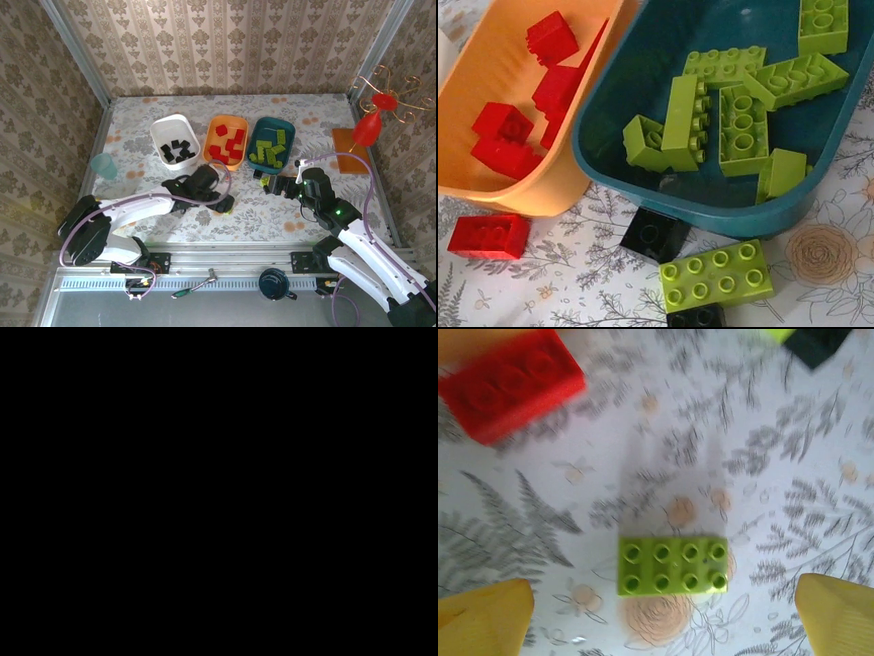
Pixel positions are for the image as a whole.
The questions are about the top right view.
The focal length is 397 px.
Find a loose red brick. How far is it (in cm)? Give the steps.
Location: (489, 235)
Edge pixels: (489, 215), (489, 258)
Size in pixels = 258 - 215 = 43 px
True size ~ 3.6 cm
Distance from the camera = focal length * true size / size in pixels = 397 * 3.6 / 43 = 33.2 cm
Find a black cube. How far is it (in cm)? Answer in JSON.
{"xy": [657, 233], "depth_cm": 25.8}
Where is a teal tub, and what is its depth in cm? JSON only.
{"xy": [745, 213], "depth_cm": 19.2}
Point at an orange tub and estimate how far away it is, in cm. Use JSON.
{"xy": [513, 189], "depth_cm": 26.3}
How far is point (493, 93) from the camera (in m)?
0.394
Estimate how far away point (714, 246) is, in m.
0.264
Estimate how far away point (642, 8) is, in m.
0.289
